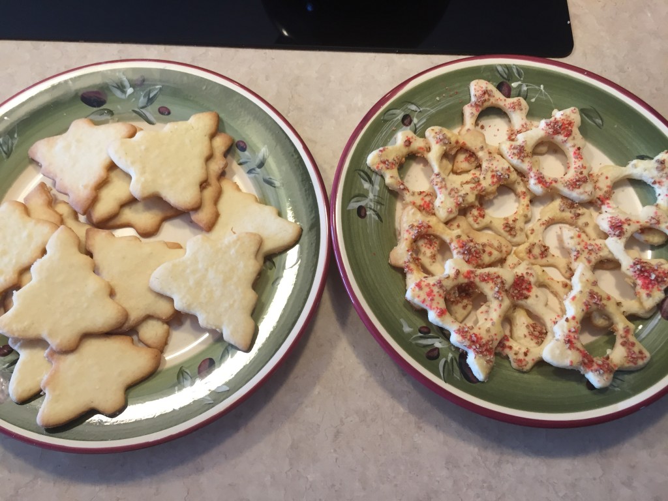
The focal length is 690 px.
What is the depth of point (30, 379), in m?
0.507
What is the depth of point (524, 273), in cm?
52.1
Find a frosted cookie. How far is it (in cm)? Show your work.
Pixel: (575, 346)
Edges: (573, 274), (612, 380)
Apparent size = √((612 - 573)² + (380 - 274)²) = 113 px
True size ≈ 8.2 cm
Distance = focal length · true size / apparent size = 690 · 8.2 / 113 = 50.1 cm
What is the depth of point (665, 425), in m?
0.534
